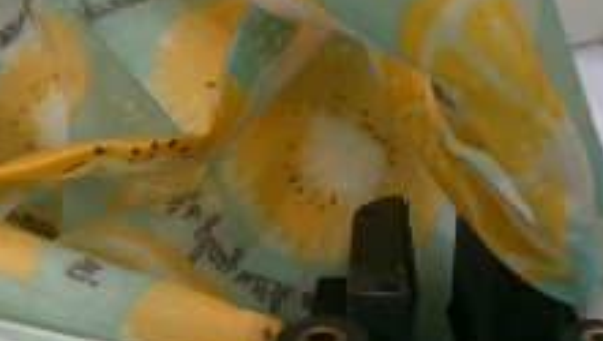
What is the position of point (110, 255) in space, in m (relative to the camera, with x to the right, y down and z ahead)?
(-0.032, 0.015, 0.104)

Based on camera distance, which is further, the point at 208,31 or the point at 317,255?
the point at 208,31

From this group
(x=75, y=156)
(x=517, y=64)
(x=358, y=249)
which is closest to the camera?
(x=517, y=64)

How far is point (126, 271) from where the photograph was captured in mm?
96

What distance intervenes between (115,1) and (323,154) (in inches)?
2.04

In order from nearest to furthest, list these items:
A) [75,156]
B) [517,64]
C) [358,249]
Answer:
1. [517,64]
2. [358,249]
3. [75,156]

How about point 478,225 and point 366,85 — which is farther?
point 366,85

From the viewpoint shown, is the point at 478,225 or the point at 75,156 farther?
the point at 75,156

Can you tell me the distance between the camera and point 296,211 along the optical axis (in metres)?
0.11

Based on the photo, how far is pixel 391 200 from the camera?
96 mm

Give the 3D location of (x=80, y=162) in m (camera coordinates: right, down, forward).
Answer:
(-0.036, -0.001, 0.105)

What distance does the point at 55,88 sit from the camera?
0.434ft

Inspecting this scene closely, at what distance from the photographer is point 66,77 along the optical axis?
13.2 cm

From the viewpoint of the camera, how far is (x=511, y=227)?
2.80 inches

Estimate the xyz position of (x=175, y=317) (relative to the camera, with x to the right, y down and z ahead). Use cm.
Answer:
(-1.9, 2.3, 9.2)

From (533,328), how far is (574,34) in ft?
0.28

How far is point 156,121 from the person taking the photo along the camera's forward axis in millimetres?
118

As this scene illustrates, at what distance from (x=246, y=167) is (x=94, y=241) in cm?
2.9

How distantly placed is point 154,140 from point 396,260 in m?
0.05

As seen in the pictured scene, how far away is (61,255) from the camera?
9.8 cm

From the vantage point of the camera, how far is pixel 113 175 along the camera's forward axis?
108 millimetres

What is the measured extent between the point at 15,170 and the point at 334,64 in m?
0.06

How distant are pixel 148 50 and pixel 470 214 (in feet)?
0.24
